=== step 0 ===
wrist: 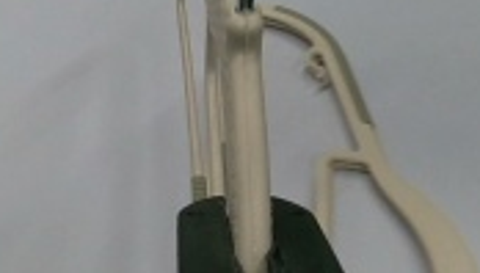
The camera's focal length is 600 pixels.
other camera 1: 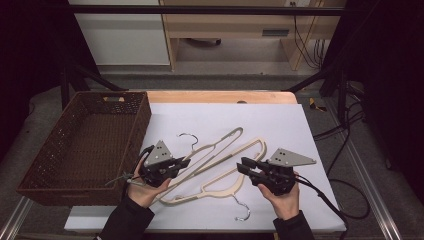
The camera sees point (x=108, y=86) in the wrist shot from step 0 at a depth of 351 mm.
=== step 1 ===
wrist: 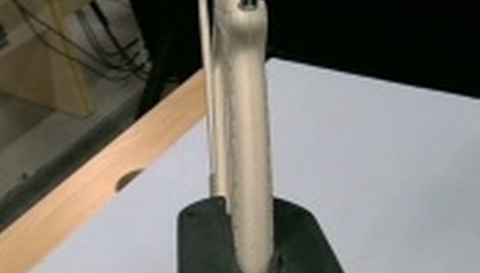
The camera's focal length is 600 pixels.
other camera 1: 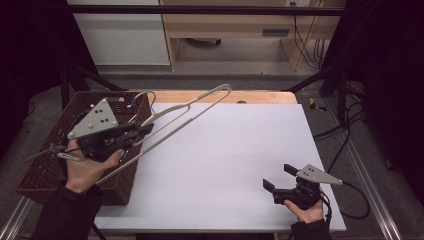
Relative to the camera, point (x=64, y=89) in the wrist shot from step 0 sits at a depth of 348 mm.
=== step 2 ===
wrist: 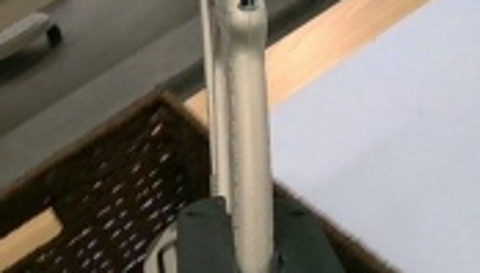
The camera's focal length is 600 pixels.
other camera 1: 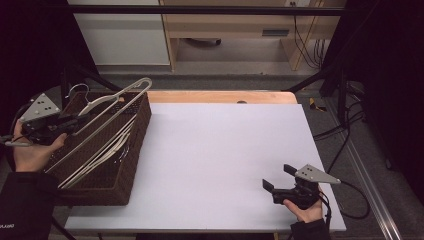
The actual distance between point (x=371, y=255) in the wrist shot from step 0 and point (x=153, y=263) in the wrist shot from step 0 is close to 98 mm.
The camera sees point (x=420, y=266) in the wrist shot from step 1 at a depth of 474 mm.
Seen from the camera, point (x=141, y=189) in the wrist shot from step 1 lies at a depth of 599 mm.
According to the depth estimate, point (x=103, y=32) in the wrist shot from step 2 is 1894 mm from the camera.
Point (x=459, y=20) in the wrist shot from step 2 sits 549 mm from the camera.
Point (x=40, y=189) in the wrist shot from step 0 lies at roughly 289 mm from the camera.
